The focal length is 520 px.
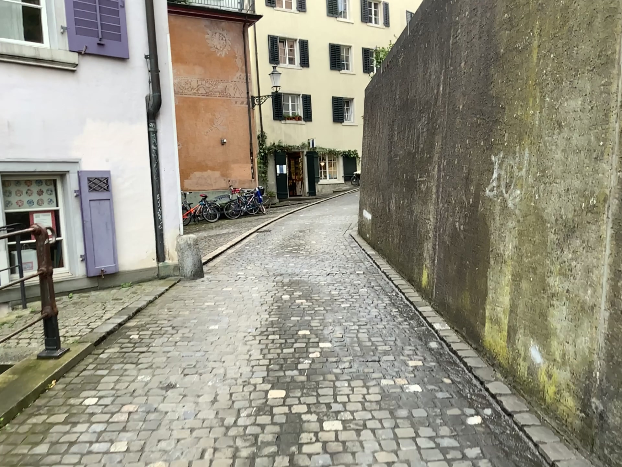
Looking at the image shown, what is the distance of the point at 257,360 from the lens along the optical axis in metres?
3.84

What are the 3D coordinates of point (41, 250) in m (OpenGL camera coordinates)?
(-1.88, -0.12, -3.69)

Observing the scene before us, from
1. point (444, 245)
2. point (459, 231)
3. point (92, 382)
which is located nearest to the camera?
point (92, 382)

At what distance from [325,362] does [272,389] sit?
57 cm

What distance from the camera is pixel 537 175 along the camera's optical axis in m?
2.90

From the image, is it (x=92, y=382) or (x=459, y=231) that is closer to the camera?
(x=92, y=382)

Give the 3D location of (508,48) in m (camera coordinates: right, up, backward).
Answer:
(1.32, 1.21, -3.40)

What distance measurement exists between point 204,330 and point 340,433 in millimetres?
2087

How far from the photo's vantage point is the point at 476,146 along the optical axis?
389cm

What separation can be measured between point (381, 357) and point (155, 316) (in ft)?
7.57

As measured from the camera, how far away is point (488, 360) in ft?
11.6

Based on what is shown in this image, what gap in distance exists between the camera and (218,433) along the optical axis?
2787mm

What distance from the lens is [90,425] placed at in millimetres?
2902

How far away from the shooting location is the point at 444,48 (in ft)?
16.0

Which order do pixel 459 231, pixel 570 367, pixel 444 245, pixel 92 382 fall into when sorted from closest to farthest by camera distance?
pixel 570 367 < pixel 92 382 < pixel 459 231 < pixel 444 245

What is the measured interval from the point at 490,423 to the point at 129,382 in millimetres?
2279

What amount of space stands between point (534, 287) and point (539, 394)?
22.5 inches

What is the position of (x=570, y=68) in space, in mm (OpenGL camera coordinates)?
(1326, 827, -2600)

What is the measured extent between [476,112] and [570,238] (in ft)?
5.50

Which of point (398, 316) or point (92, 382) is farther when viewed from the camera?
point (398, 316)

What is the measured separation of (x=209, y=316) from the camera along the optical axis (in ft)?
16.3

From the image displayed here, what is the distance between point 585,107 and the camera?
245 cm

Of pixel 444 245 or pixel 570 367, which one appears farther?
pixel 444 245
